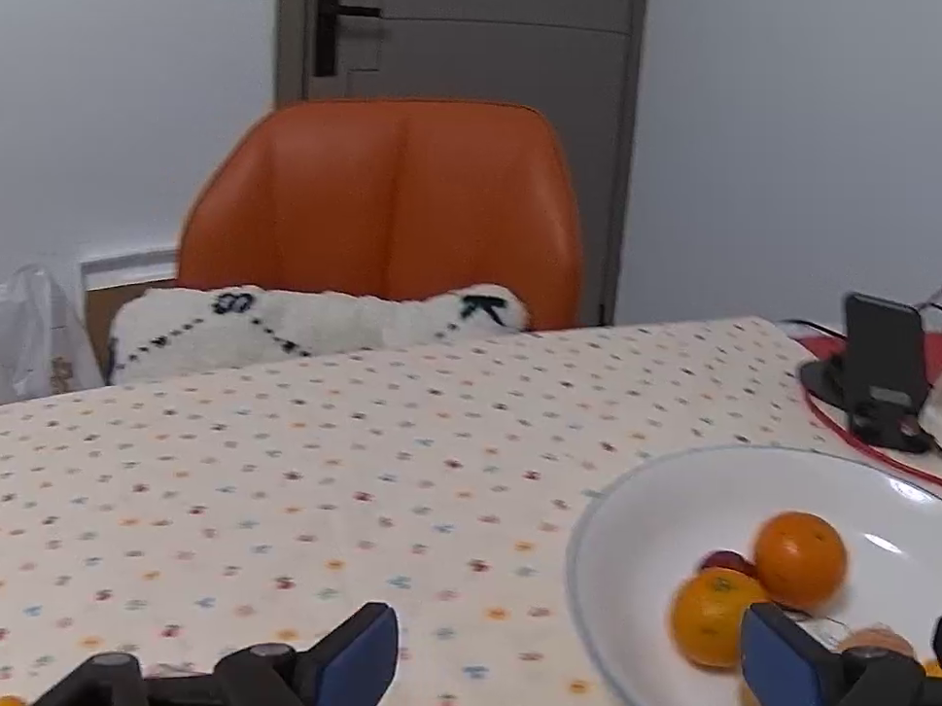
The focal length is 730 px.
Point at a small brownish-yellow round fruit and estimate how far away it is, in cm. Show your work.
Pixel: (712, 603)
Opposite edges: (692, 661), (733, 569)
Apparent size = √((733 - 692)² + (661 - 569)²) = 101 px
Real size ≈ 3.8 cm
Distance from the camera = focal length × real size / apparent size = 730 × 3.8 / 101 = 27.5 cm
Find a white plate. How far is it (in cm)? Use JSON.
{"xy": [922, 559], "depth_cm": 31.7}
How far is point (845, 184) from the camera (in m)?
1.122
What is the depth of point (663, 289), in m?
1.724
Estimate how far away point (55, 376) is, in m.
1.241
